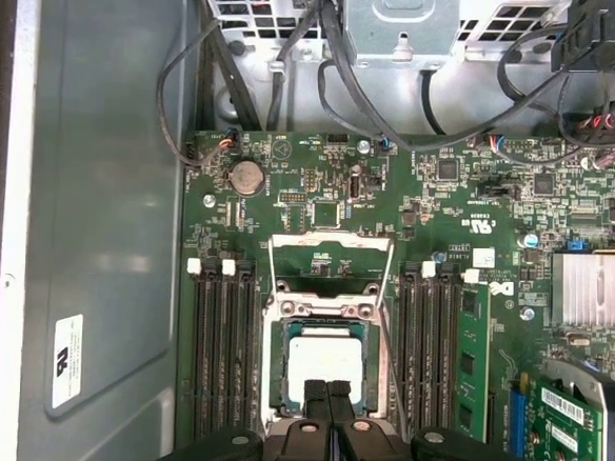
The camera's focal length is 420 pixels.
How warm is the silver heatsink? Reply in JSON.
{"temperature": null, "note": "can't tell from a photo"}
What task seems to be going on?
Handling a processor at its motherboard socket
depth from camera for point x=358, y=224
From the lens, point x=358, y=224 is about 0.256 m away.
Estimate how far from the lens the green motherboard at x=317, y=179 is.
The distance from the camera to the green motherboard at x=317, y=179 is 0.258 m.
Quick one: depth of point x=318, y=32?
The camera sees point x=318, y=32 at a depth of 0.261 m.
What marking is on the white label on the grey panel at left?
It has a black UL-style certification mark printed on it.
